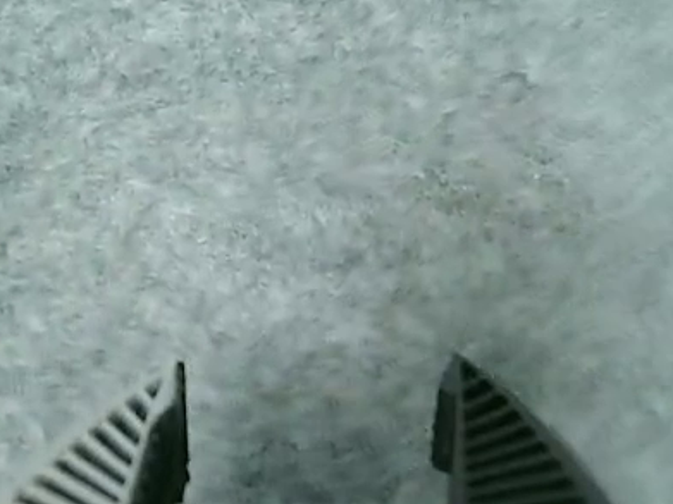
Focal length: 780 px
So how far away from us is the spot at [97, 186] in this picture in inches? Roughly is fine. Leave out the unit.
7
Estimate how far the spot at [369, 14] lies from the spot at [190, 160] in the physical scene. Report lengths in inches. Roughly is fine. Leave out the unit.
3
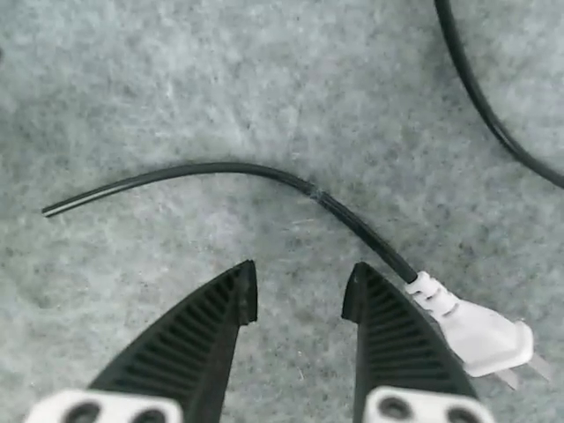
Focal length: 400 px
So how far away from us is the loose two-prong plug at pixel [479, 337] in this picture in inches? Roughly is fine. Leave out the unit.
5
Estimate how far the spot at [275, 216] lies from the loose two-prong plug at pixel [479, 337] in the physical scene. Report lengths in inches. Roughly is fine. Leave out the unit.
3
